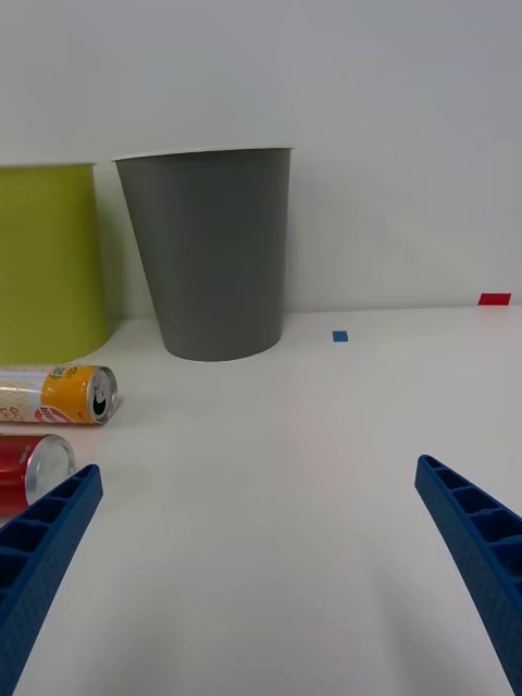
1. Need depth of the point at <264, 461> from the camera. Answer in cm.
The camera is 33.0 centimetres from the point at <264, 461>.
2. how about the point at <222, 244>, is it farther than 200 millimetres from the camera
yes
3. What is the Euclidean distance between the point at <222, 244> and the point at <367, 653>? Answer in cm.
Roughly 36.5 centimetres.
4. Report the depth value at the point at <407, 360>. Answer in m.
Close to 0.479 metres.
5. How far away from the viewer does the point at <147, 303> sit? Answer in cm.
67.0 centimetres, roughly.
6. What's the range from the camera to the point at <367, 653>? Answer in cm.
Looks like 19.6 centimetres.
